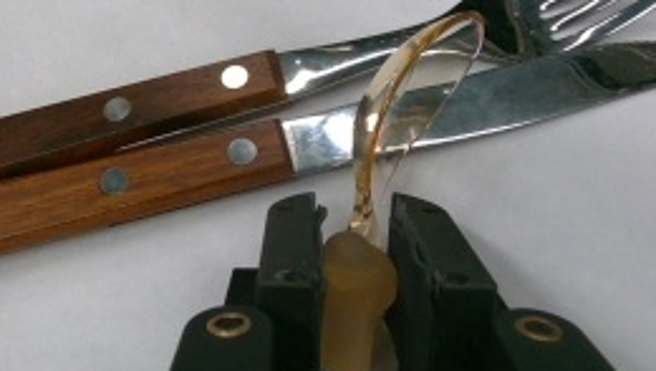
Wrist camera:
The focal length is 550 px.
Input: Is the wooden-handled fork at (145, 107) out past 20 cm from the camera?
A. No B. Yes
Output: A
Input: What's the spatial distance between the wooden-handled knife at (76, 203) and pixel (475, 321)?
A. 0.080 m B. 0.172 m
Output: A
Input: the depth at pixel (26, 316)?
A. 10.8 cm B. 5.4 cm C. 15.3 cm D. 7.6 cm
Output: A
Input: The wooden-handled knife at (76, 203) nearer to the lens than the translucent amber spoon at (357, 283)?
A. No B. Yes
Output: A
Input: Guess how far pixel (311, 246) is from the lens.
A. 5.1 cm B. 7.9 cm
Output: B
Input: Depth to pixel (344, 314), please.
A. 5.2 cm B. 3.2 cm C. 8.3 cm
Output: C
